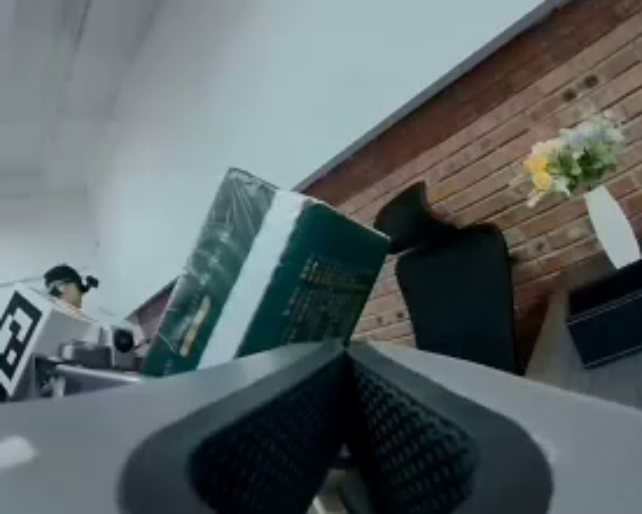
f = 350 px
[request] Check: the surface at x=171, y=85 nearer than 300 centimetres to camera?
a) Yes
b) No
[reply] a
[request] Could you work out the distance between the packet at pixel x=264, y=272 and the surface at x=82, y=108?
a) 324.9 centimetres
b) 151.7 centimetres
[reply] a
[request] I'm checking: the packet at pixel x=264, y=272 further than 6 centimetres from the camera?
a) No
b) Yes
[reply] b
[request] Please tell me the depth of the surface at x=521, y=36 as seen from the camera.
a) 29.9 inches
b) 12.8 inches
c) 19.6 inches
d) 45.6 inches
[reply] a
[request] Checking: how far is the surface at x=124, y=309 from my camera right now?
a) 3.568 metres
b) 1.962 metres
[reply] a
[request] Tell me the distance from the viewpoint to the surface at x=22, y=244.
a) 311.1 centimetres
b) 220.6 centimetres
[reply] a
